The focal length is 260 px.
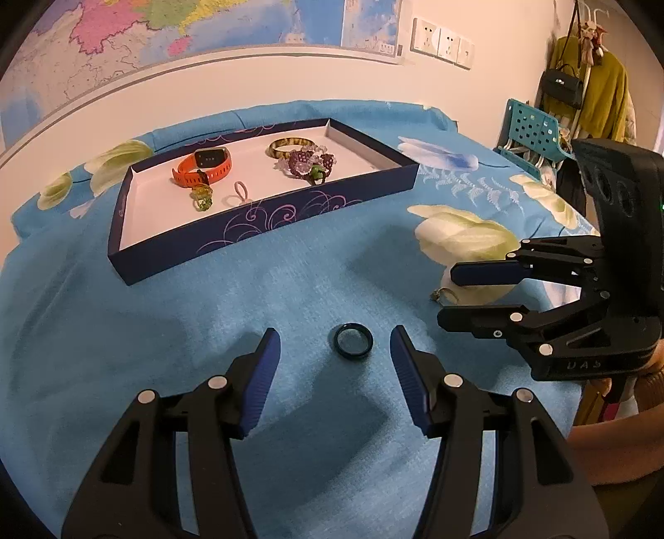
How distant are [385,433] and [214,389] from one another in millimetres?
86

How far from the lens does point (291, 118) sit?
14.85 inches

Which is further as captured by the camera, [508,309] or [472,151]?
[472,151]

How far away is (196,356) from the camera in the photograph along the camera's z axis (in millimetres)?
124

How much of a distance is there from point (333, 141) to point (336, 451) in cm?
37.5

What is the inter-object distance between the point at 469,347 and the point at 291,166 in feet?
0.779

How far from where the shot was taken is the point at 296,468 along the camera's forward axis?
0.091 metres

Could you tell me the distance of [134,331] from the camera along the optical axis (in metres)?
0.126

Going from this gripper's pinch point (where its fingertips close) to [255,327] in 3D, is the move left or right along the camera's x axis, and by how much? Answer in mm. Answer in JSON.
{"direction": "left", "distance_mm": 46}

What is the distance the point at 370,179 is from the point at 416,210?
57 millimetres

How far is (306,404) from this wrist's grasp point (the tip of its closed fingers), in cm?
4.0

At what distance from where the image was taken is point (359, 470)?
0.301 ft

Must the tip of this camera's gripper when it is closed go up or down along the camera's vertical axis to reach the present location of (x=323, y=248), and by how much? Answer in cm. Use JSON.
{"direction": "up", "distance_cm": 4.8}

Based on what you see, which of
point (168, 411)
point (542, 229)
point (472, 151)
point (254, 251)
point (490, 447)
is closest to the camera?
point (168, 411)

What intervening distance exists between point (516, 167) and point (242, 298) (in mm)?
555

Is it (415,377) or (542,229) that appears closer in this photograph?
(415,377)

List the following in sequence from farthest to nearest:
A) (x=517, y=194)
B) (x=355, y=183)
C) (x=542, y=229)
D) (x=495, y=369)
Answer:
(x=517, y=194), (x=542, y=229), (x=355, y=183), (x=495, y=369)

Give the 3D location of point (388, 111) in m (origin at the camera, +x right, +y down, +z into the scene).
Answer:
(0.116, -0.331, 0.461)

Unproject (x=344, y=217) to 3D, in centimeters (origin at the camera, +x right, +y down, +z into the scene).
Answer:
(0.9, -4.4, 22.1)

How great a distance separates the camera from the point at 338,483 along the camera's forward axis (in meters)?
0.087

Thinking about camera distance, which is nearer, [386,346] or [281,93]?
[386,346]

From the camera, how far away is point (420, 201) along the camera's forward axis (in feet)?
0.834

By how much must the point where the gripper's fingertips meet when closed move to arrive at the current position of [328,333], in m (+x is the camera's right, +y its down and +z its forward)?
(-0.003, 0.004, 0.014)

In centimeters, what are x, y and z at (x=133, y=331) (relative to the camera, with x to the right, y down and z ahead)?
(-13.2, 4.3, 12.5)

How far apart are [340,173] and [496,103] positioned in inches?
32.69

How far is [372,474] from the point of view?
90mm

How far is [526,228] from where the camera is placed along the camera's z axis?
0.245m
